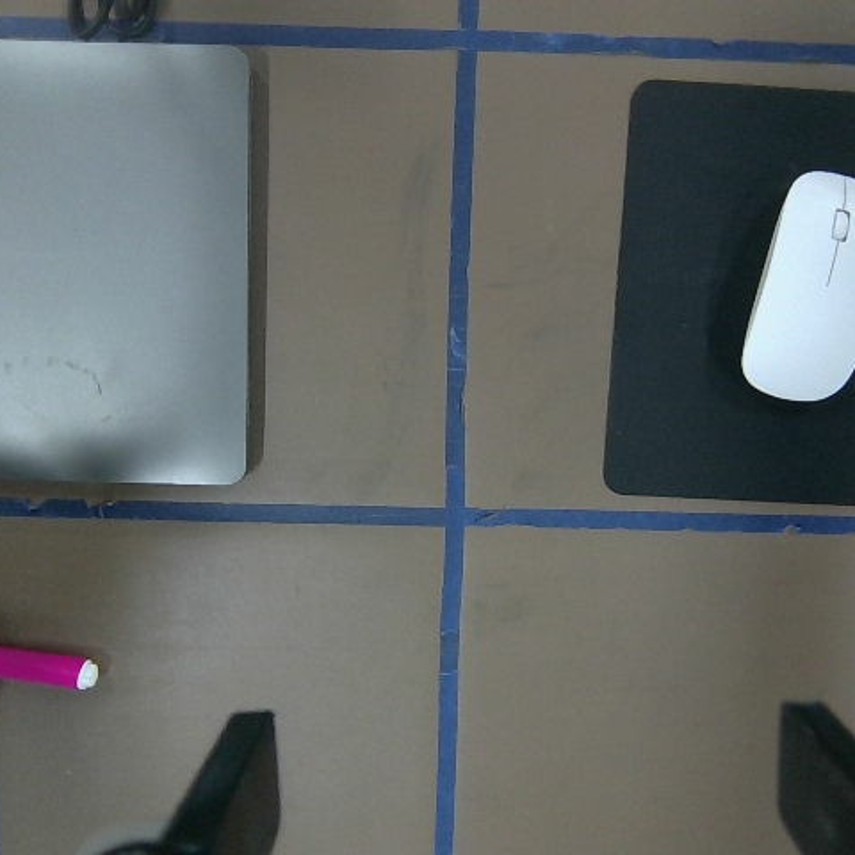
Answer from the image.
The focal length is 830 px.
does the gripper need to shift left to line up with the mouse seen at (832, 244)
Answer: no
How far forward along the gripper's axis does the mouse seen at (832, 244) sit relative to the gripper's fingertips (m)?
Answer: 0.256
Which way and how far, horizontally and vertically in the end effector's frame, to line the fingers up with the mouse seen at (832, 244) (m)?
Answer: 0.167 to the right, then 0.119 up
